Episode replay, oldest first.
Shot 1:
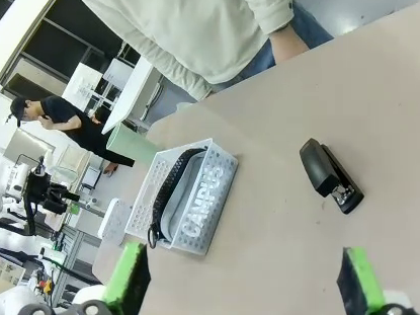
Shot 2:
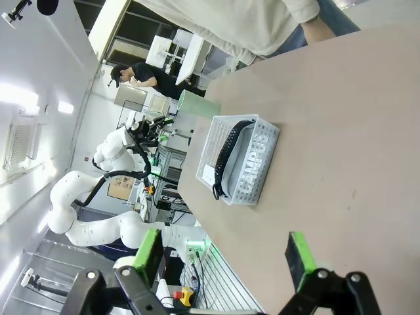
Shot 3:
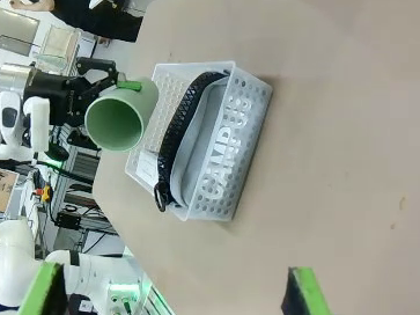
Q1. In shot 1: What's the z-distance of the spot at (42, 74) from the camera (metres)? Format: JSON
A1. {"value_m": 6.327}

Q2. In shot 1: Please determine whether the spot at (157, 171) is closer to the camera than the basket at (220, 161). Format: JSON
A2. {"value": false}

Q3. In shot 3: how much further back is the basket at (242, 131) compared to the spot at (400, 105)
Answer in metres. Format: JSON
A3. {"value_m": 0.181}

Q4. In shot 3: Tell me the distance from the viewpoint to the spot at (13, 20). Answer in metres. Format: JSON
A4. {"value_m": 5.482}

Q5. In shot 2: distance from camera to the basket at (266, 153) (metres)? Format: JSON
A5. {"value_m": 0.546}

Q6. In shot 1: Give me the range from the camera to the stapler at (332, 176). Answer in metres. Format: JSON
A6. {"value_m": 0.404}

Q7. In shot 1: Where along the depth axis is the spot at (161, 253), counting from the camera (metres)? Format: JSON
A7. {"value_m": 0.816}

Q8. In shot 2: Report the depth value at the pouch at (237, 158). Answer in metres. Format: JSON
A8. {"value_m": 0.574}

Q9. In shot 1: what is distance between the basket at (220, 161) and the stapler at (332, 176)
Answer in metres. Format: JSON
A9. {"value_m": 0.302}

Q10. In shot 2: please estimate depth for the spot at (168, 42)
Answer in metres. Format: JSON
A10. {"value_m": 4.713}

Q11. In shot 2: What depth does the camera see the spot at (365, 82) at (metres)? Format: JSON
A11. {"value_m": 0.330}

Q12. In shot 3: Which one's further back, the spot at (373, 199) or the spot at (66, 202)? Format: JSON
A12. {"value": "spot at (66, 202)"}

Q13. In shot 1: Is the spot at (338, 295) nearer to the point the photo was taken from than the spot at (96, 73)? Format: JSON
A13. {"value": true}

